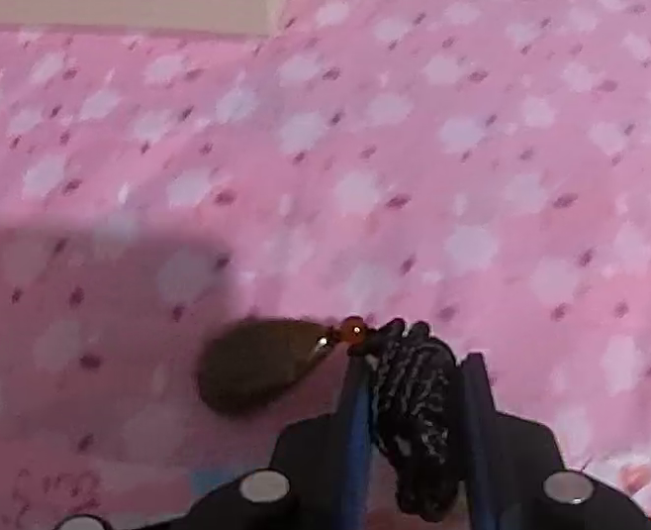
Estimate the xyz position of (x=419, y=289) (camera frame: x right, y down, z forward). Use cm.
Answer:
(2.6, 0.7, 16.6)

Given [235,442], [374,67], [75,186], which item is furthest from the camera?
[374,67]

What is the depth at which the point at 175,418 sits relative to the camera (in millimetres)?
147

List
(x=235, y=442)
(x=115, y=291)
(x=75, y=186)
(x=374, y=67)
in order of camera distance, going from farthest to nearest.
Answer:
(x=374, y=67) > (x=75, y=186) > (x=115, y=291) > (x=235, y=442)

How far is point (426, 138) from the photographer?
19.5 centimetres

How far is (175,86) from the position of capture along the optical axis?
0.213 meters

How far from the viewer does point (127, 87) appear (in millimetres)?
213

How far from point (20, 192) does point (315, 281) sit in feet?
0.344

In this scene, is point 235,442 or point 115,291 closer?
point 235,442

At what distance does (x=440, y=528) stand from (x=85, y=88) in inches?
7.53

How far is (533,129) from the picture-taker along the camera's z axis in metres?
0.197

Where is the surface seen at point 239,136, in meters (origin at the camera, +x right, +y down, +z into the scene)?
(-0.029, -0.042, 0.199)

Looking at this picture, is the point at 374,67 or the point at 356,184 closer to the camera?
the point at 356,184

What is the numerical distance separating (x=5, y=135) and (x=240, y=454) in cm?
14.5

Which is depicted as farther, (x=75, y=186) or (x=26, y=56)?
(x=26, y=56)

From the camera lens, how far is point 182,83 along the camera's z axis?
214 mm

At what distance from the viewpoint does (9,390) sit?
0.149m

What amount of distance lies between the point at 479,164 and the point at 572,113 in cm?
4.7

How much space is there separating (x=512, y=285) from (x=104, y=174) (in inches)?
5.20

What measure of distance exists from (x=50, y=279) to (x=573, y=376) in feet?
0.491

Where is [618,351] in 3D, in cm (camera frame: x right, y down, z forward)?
(8.0, 2.5, 15.3)

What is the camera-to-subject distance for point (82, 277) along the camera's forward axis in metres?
0.169

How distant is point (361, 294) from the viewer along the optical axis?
6.52 inches
